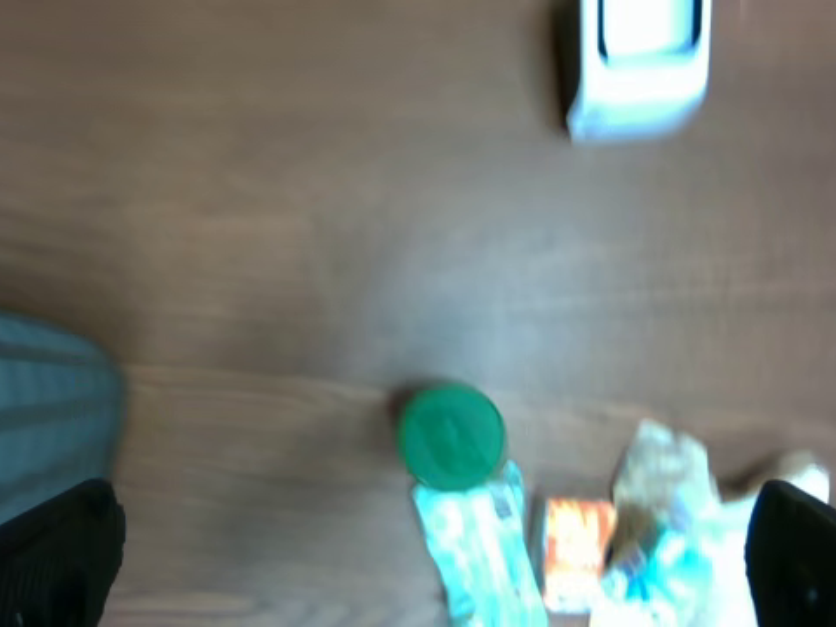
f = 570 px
how wide is the green-lidded jar at (450,420), more than 5.1 cm?
[A] No [B] Yes
Answer: [B]
From where this photo was taken, how far away is the green-lidded jar at (450,420)?
[A] 54 cm [B] 34 cm
Answer: [B]
